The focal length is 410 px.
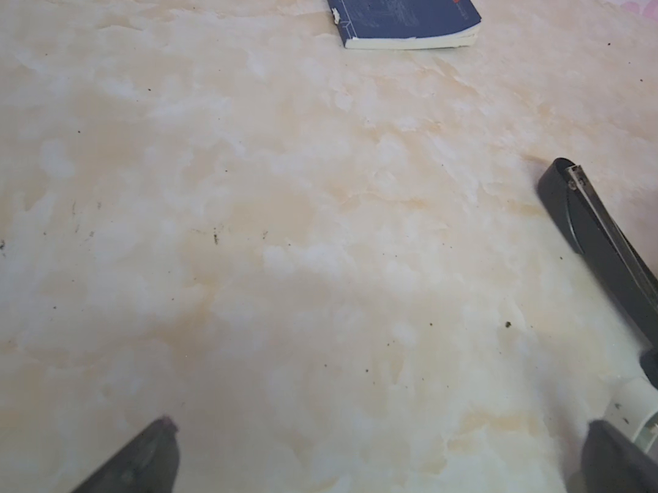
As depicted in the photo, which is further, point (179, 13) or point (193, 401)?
point (179, 13)

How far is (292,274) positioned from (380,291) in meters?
0.05

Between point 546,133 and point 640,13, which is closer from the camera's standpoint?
point 546,133

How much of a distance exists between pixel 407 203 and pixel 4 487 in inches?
9.04

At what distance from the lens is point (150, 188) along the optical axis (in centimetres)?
24.3

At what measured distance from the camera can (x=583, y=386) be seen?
0.807 feet

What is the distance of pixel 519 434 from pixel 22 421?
0.771 ft

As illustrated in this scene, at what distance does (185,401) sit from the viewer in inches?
8.03

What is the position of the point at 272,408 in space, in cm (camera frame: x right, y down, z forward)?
(-2.6, 7.1, 20.9)

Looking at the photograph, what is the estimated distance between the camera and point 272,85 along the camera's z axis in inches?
11.57

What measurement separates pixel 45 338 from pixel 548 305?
0.914 feet

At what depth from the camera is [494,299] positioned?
0.26 m

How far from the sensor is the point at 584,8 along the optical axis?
17.77 inches

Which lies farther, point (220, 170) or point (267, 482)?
point (220, 170)

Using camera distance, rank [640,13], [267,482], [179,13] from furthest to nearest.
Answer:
1. [640,13]
2. [179,13]
3. [267,482]

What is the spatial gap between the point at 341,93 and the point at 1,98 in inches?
7.97

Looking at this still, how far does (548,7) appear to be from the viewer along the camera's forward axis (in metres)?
0.43

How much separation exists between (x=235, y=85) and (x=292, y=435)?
0.688 feet

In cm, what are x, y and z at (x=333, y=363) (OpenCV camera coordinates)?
(0.4, 5.7, 22.3)

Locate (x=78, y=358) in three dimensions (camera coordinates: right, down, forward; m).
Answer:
(-0.110, 0.046, 0.203)

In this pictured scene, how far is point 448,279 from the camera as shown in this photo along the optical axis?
0.26m

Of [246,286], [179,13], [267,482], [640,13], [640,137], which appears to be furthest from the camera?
[640,13]

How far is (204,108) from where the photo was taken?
0.27 metres
